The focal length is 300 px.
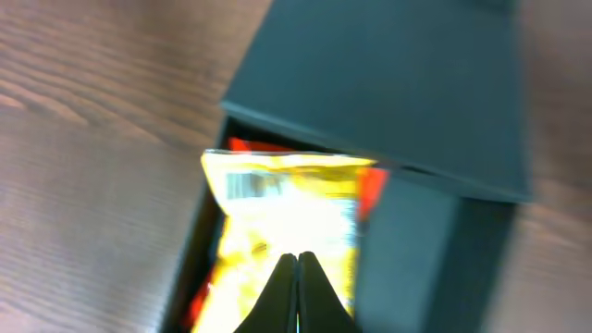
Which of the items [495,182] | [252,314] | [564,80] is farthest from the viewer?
[564,80]

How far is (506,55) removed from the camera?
22.3 centimetres

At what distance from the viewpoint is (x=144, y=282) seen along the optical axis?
0.260 m

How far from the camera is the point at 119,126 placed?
0.868ft

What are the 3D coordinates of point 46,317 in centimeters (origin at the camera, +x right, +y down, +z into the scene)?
(-21.6, 13.4, 26.1)

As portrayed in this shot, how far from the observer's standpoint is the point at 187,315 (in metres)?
0.235

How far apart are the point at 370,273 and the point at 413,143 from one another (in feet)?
0.420

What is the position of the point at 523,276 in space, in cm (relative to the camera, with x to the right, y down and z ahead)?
(19.7, 9.5, 25.5)

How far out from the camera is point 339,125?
0.591ft

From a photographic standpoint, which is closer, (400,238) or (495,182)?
(495,182)

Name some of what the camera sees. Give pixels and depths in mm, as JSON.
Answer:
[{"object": "yellow packet", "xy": [278, 198], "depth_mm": 190}, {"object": "lid", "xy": [388, 84], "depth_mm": 197}]

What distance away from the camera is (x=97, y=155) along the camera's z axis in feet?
0.867

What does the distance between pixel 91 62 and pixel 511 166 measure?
34.0 centimetres

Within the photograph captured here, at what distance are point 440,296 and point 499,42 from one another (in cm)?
20.8

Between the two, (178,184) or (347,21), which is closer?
(347,21)

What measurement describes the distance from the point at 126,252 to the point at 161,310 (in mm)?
59

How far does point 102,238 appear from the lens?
0.859 ft

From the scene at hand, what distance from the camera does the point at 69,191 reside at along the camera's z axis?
0.865 ft
